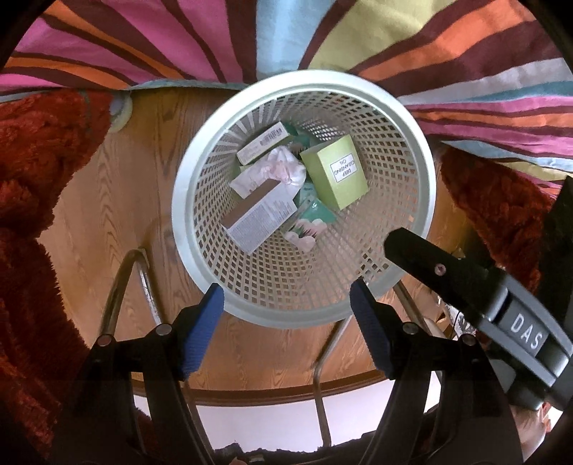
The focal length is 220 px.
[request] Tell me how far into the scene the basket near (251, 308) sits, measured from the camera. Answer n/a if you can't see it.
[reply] ~21.4 centimeters
